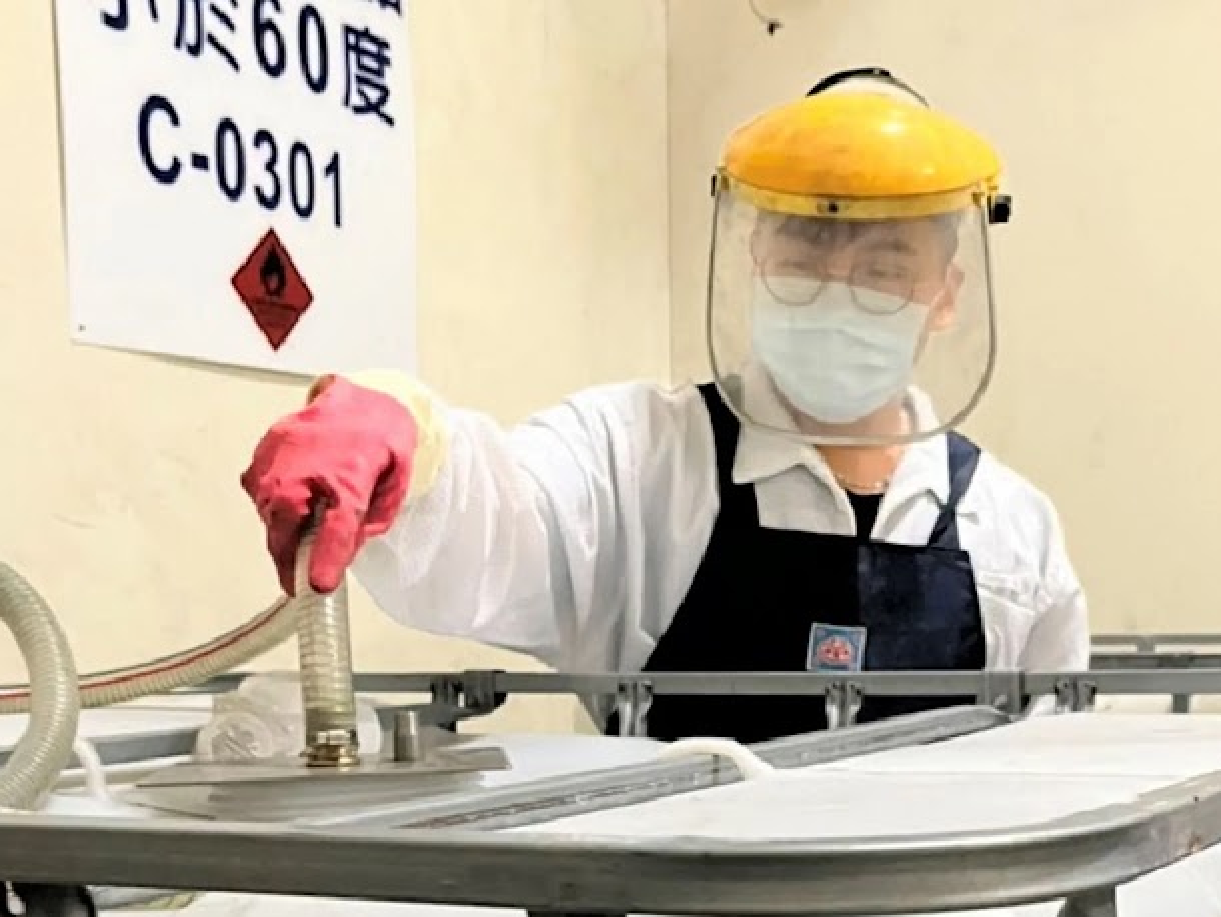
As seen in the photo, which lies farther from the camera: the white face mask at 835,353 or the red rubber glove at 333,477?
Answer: The white face mask.
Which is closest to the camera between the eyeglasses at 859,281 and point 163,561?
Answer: The eyeglasses at 859,281.
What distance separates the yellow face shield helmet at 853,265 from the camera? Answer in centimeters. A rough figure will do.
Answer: Approximately 229 centimeters.
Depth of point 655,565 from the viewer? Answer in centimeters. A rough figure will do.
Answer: Approximately 239 centimeters.
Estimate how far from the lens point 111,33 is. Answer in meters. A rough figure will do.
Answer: Approximately 2.69 meters.
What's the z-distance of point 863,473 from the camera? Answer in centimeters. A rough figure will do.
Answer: Approximately 242 centimeters.
